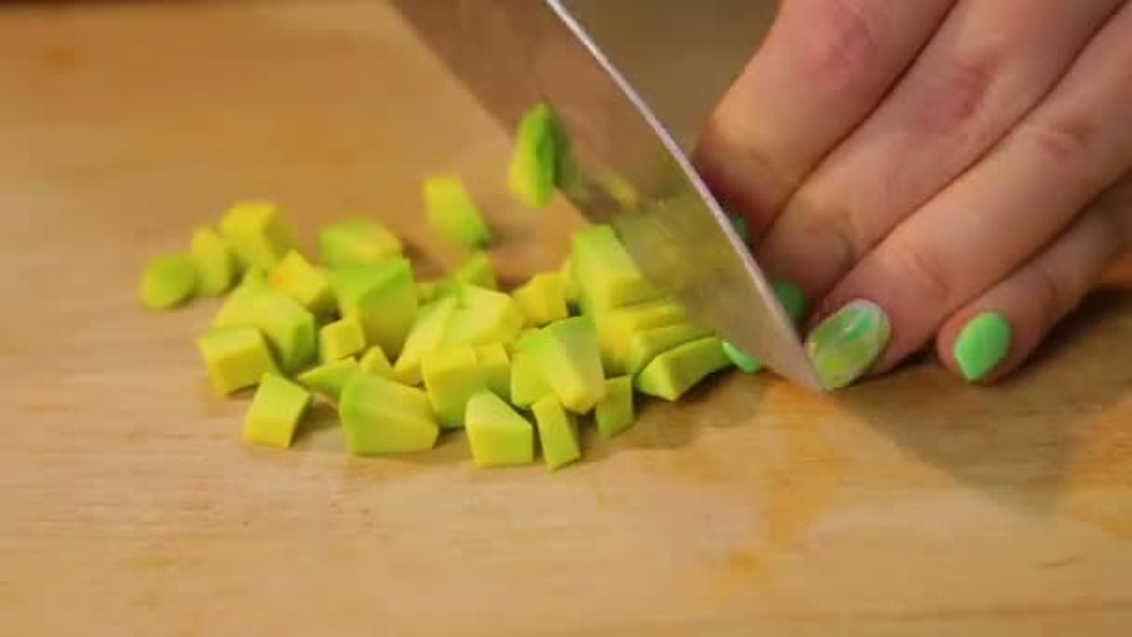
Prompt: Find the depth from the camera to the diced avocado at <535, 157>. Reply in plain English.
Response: About 406 mm.

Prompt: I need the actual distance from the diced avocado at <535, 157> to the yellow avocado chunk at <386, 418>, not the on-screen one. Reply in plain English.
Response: Estimated: 59 mm.

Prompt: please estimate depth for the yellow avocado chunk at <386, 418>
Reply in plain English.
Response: I'd say 379 mm.

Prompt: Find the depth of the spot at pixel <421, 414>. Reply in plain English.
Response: The spot at pixel <421, 414> sits about 384 mm away.

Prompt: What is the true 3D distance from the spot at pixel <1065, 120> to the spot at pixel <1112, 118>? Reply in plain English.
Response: Somewhere around 8 mm.

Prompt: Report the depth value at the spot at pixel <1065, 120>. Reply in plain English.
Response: Estimated at 379 mm.

